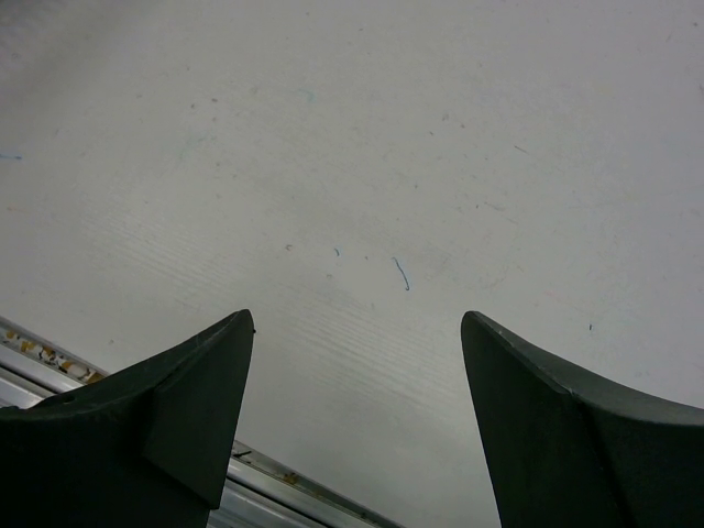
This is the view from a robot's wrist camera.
What's the z-distance of the surface at 327,107 from the camera?
[1] 4.7 cm
[2] 8.9 cm
[3] 16.8 cm
[4] 31.6 cm
=> 4
the surface at 270,356 further from lens than the surface at 686,114
[1] No
[2] Yes
=> 1
depth of the surface at 501,179
[1] 31.9 cm
[2] 16.6 cm
=> 1
Could you check which is nearer to the camera, the surface at 307,50 or the surface at 166,441?
[1] the surface at 166,441
[2] the surface at 307,50
=> 1
